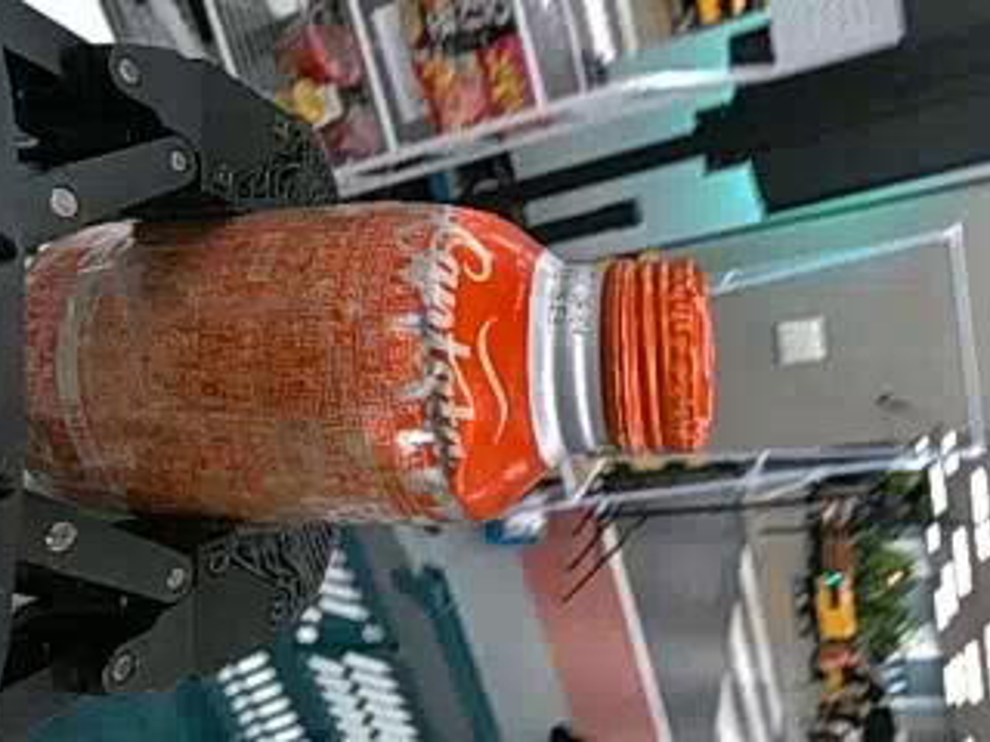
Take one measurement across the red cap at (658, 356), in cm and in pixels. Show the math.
Real size ~ 3.7 cm
Endpoints: (658, 261), (658, 449)
Size in the image = 449 - 261 = 188 px
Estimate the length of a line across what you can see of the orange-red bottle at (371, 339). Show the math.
Real size ~ 6.2 cm
Endpoints: (371, 205), (371, 517)
Size in the image = 517 - 205 = 312 px
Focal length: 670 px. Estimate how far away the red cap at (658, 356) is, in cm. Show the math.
Distance = focal length * real size / size in the image = 670 * 3.7 / 188 = 13.2 cm
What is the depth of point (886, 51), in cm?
109.0
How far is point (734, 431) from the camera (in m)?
2.186
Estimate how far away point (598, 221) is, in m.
1.591
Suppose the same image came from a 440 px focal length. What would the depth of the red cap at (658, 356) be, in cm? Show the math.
Distance = focal length * real size / size in the image = 440 * 3.7 / 188 = 8.7 cm
